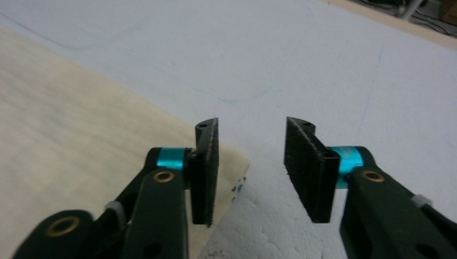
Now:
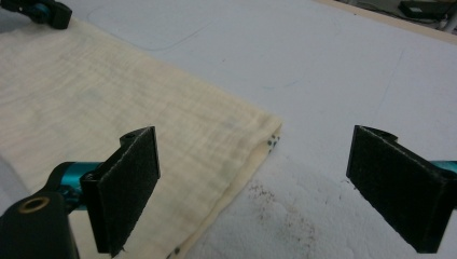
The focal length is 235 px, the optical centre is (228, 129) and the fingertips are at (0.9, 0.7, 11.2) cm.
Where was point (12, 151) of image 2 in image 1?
out of view
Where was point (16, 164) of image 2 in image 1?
out of view
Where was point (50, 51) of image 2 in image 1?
out of view
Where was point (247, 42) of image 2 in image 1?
[204, 39]
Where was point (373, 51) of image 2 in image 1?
[351, 50]
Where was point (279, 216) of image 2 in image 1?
out of view
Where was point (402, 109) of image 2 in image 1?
[386, 124]
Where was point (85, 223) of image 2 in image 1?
out of view
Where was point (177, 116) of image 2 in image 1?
[106, 156]
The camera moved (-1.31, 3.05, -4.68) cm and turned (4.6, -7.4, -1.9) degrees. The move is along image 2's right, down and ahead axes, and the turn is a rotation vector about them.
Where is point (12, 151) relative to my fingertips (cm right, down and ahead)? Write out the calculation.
Same point in image 1: out of view, so can't triangulate
Depth: about 16.7 cm
Right of the camera: about -15.5 cm
Down from the camera: about 1.6 cm
Offset = (right, down, depth) - fingertips = (-15.5, 1.6, 16.7) - (0.9, 0.7, 11.2) = (-16.4, 0.9, 5.5) cm
Between the fingers? no
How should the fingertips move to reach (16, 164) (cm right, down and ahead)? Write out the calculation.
Same point in image 1: out of view, so can't triangulate
Depth: about 16.0 cm
Right of the camera = (x - centre x) * depth / focal length = (16 - 228) * 16.0 / 235 = -14.4 cm
Down from the camera = (y - centre y) * depth / focal length = (164 - 129) * 16.0 / 235 = 2.4 cm
Offset = (right, down, depth) - fingertips = (-14.4, 2.4, 16.0) - (0.9, 0.7, 11.2) = (-15.3, 1.7, 4.8) cm
Between the fingers? no
